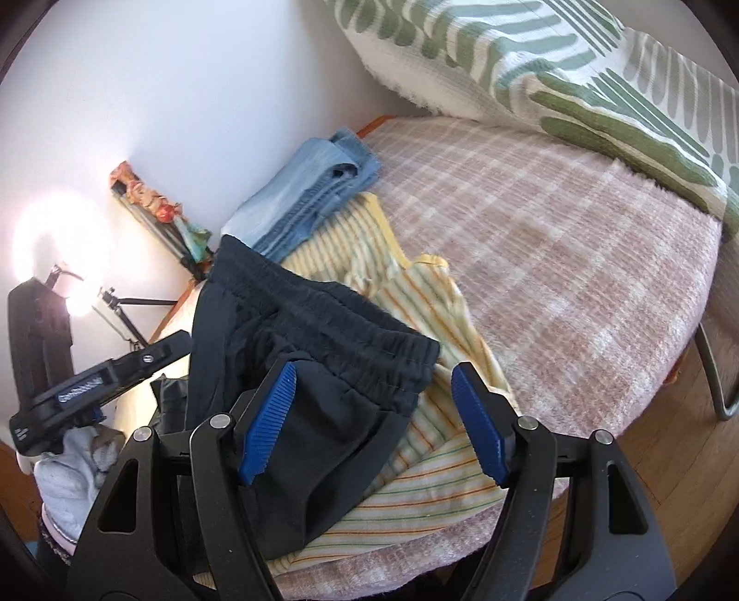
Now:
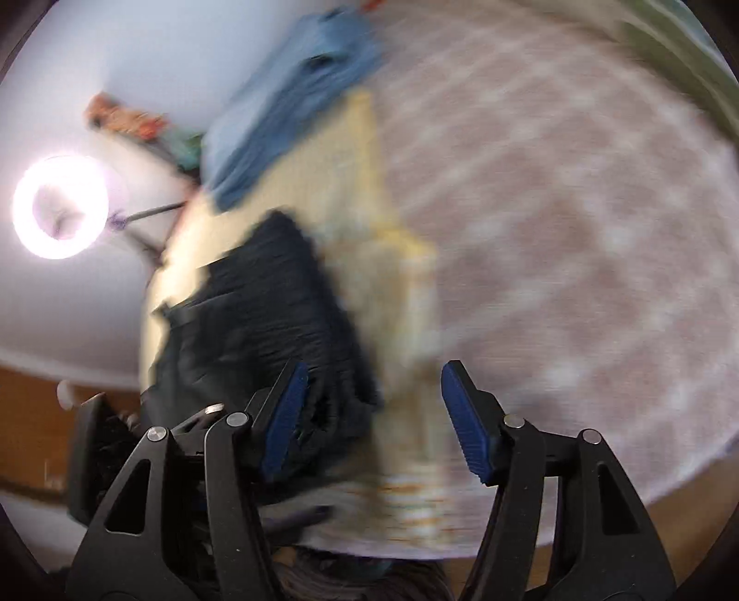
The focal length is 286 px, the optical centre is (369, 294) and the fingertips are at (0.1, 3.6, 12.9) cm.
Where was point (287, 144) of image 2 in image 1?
[312, 233]
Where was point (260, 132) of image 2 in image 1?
[291, 221]
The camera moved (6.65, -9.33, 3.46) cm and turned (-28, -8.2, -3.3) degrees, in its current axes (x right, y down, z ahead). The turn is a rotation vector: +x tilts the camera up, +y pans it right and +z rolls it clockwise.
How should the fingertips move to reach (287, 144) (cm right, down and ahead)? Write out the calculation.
Same point in image 1: (312, 233)
Lens distortion: too large to triangulate
Depth ≈ 25.7 cm
Right of the camera ≈ -8.5 cm
Down from the camera ≈ -15.3 cm
Offset = (right, down, depth) - fingertips = (-8.5, -15.3, 25.7) - (0.1, 3.6, 12.9) = (-8.6, -18.9, 12.8) cm
Between the fingers? no
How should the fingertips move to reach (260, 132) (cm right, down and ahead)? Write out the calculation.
Same point in image 1: (291, 221)
Lens distortion: too large to triangulate
Depth ≈ 24.8 cm
Right of the camera ≈ -11.4 cm
Down from the camera ≈ -16.8 cm
Offset = (right, down, depth) - fingertips = (-11.4, -16.8, 24.8) - (0.1, 3.6, 12.9) = (-11.5, -20.4, 11.9) cm
Between the fingers? no
